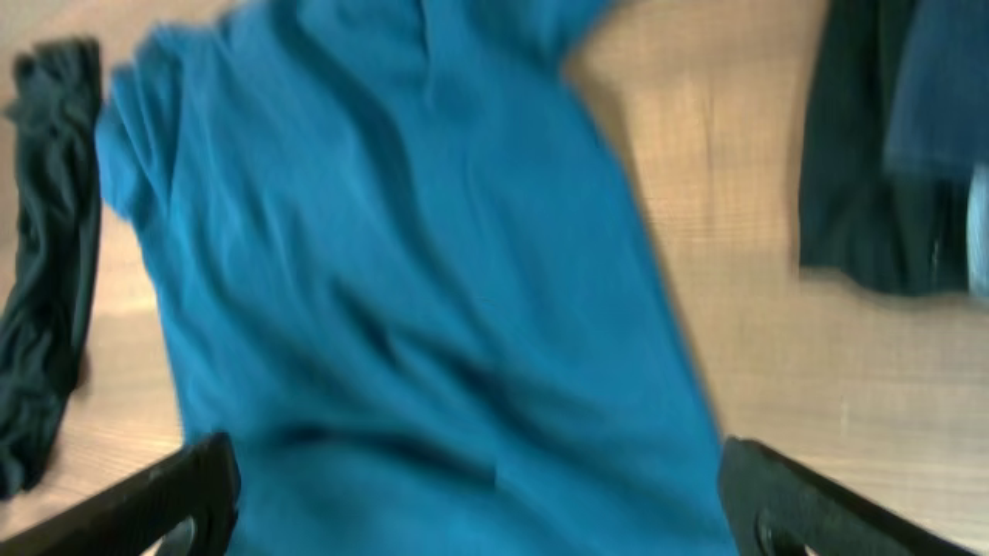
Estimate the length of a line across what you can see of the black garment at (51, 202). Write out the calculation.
True span ≈ 50.9 cm
Endpoints: (44, 469), (56, 43)
Apparent span = sqrt((56 - 44)^2 + (469 - 43)^2) = 426 px
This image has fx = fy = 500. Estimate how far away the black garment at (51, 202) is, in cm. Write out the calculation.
Depth = focal length * true span / apparent span = 500 * 50.9 / 426 = 59.7 cm
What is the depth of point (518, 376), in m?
0.332
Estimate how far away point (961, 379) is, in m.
0.234
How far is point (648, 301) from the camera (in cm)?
29.7
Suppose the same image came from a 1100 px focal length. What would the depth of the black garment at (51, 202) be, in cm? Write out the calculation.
Depth = focal length * true span / apparent span = 1100 * 50.9 / 426 = 131.4 cm
